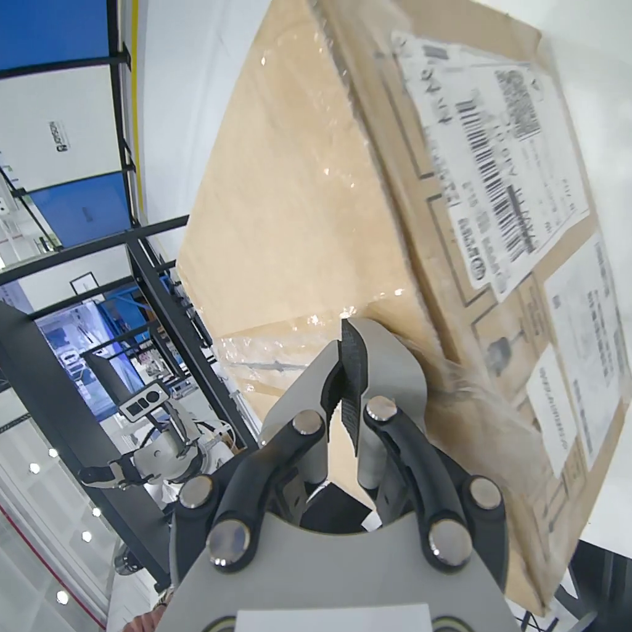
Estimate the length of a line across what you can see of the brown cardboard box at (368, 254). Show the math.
True span ≈ 27.9 cm
Opposite edges: (200, 189), (624, 353)
Span in pixels = √((624 - 200)² + (353 - 189)²) = 455 px
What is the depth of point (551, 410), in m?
0.12
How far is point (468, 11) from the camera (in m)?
0.10
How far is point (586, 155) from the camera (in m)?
0.16
